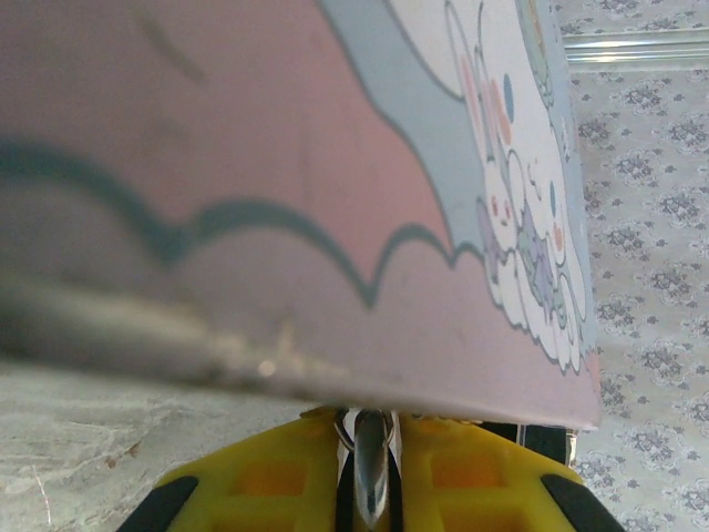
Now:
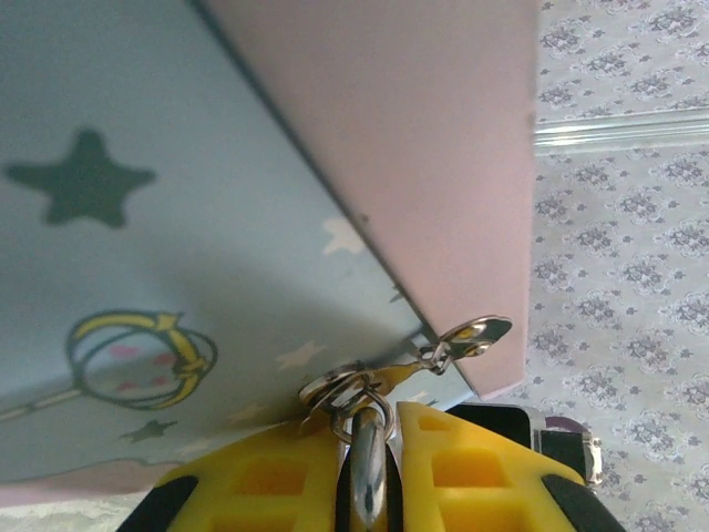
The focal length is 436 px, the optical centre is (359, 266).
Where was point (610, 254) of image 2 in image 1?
[649, 184]
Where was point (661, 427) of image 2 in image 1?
[672, 355]
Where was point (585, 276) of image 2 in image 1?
[619, 205]
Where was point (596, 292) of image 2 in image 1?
[628, 222]
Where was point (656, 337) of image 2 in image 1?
[682, 270]
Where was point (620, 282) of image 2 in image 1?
[655, 213]
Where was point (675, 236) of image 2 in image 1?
out of view
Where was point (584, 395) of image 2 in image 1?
[601, 321]
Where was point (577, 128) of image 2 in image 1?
[636, 42]
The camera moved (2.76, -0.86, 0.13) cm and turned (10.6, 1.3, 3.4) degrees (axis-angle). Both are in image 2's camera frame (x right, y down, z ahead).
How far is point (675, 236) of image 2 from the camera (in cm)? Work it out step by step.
In image 1: out of view, so can't triangulate
Estimated depth ≈ 65.8 cm
